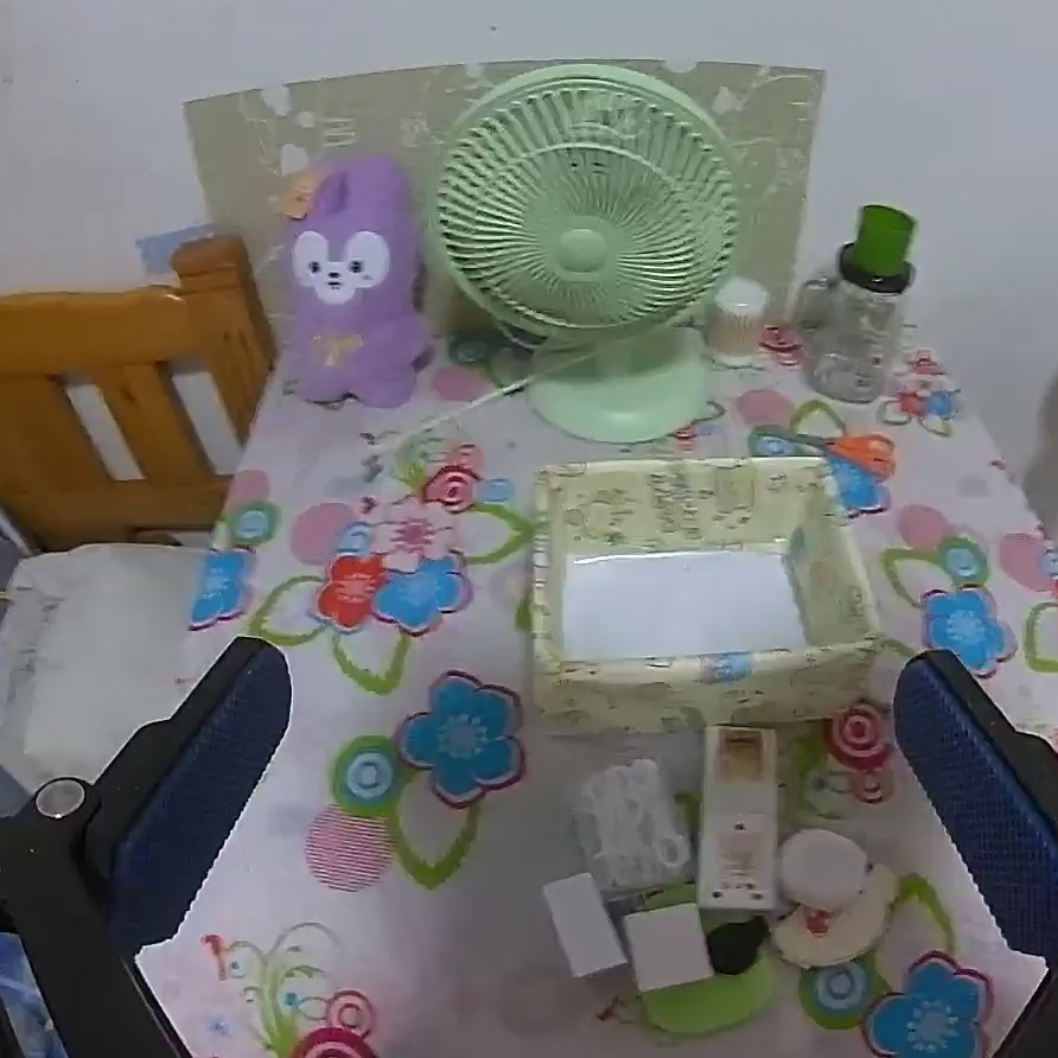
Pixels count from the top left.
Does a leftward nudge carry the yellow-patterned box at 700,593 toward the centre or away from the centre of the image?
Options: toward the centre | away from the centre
toward the centre
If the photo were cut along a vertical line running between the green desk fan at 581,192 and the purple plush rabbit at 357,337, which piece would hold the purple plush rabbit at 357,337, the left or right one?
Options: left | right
left
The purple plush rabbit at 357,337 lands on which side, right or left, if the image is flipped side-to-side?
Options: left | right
right
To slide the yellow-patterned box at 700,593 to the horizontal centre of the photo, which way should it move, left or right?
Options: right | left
left
